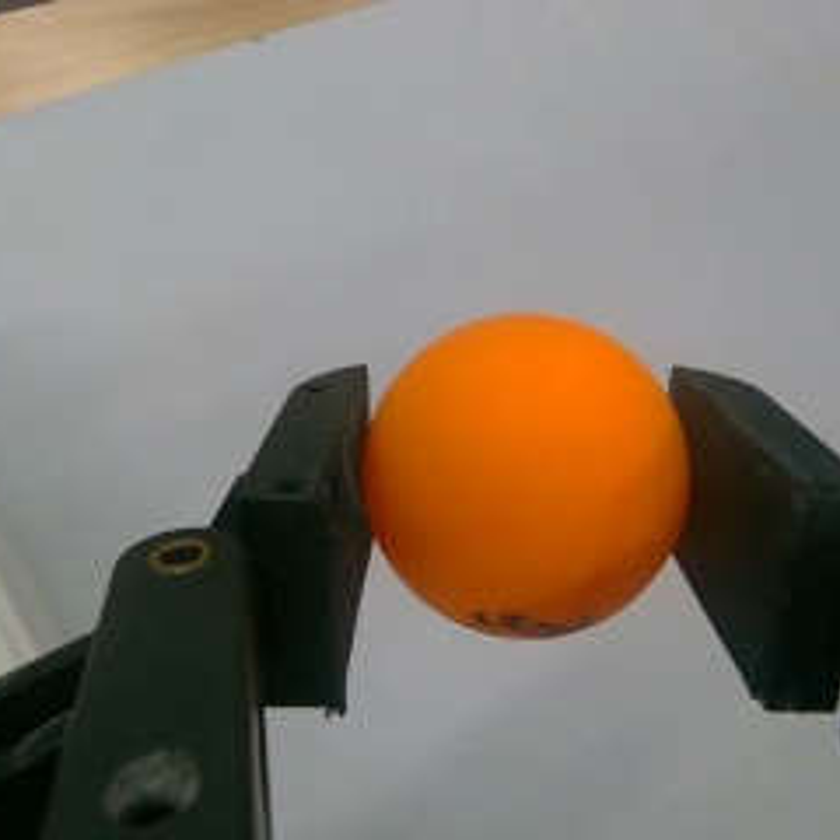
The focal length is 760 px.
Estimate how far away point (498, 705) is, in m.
0.216
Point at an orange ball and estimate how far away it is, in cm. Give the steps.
Pixel: (526, 453)
Edges: (365, 476), (687, 476)
Span in pixels = 687 - 365 = 322 px
Actual span ≈ 3.8 cm
Distance from the camera = focal length · actual span / span in pixels = 760 · 3.8 / 322 = 9.0 cm
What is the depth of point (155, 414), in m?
0.253
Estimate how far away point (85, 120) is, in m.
0.323
